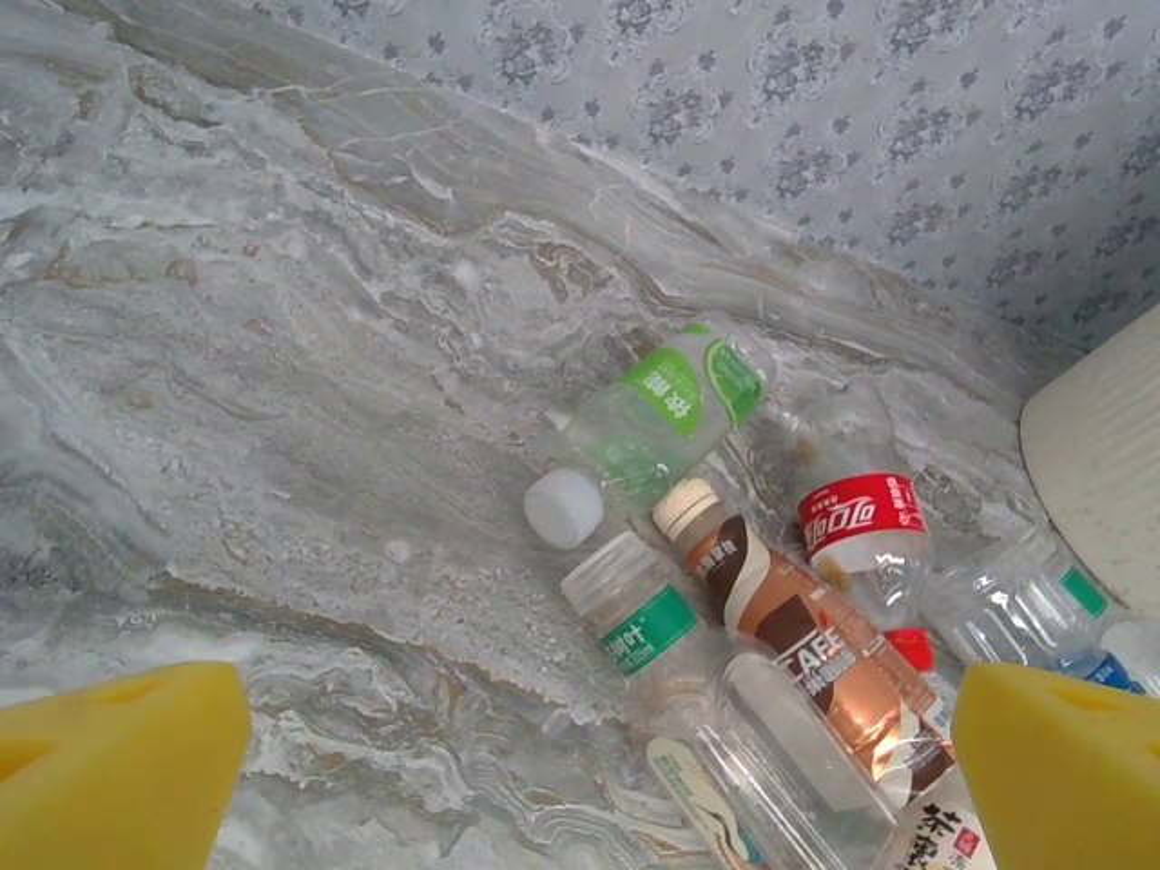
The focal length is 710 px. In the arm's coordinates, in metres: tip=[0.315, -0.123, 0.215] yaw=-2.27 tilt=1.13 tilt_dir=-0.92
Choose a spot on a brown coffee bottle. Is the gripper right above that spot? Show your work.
Brown coffee bottle: pixel (798, 635)
Going straight down, the gripper lands at: (354, 854)
Gap right in the image ≈ 0.162 m
Gap up in the image ≈ 0.085 m
Image right, in the arm's axes = (cos(yaw), sin(yaw)) = (cos(-2.27), sin(-2.27)) = (-0.644, -0.765)
Image up, in the arm's axes = (-sin(yaw), cos(yaw)) = (0.765, -0.644)
Move = gap right × image right + gap up × image up = 0.162 × (-0.644, -0.765) + 0.085 × (0.765, -0.644) = (-0.039, -0.179) m
Target = tip + move = (0.315, -0.123) + (-0.039, -0.179) = (0.276, -0.302) m
Distance to move = √((-0.039)² + (-0.179)²) = 0.183 m
Lined up (within 0.02 m)? 0.183 ≥ 0.02, so no
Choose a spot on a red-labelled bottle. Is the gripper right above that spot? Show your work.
Red-labelled bottle: pixel (861, 517)
Going straight down, the gripper lands at: (354, 854)
Gap right in the image ≈ 0.208 m
Gap up in the image ≈ 0.150 m
Image right, in the arm's axes = (cos(yaw), sin(yaw)) = (cos(-2.27), sin(-2.27)) = (-0.644, -0.765)
Image up, in the arm's axes = (-sin(yaw), cos(yaw)) = (0.765, -0.644)
Move = gap right × image right + gap up × image up = 0.208 × (-0.644, -0.765) + 0.150 × (0.765, -0.644) = (-0.019, -0.256) m
Target = tip + move = (0.315, -0.123) + (-0.019, -0.256) = (0.296, -0.379) m
Distance to move = √((-0.019)² + (-0.256)²) = 0.257 m
Lined up (within 0.02 m)? 0.257 ≥ 0.02, so no
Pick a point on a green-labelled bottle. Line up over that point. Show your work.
Green-labelled bottle: pixel (680, 390)
Going straight down, the gripper lands at: (354, 854)
Gap right in the image ≈ 0.105 m
Gap up in the image ≈ 0.191 m
Image right, in the arm's axes = (cos(yaw), sin(yaw)) = (cos(-2.27), sin(-2.27)) = (-0.644, -0.765)
Image up, in the arm's axes = (-sin(yaw), cos(yaw)) = (0.765, -0.644)
Move = gap right × image right + gap up × image up = 0.105 × (-0.644, -0.765) + 0.191 × (0.765, -0.644) = (0.078, -0.203) m
Target = tip + move = (0.315, -0.123) + (0.078, -0.203) = (0.393, -0.326) m
Distance to move = √(0.078² + (-0.203)²) = 0.217 m
Lined up already (within 0.02 m)? 0.217 ≥ 0.02, so no
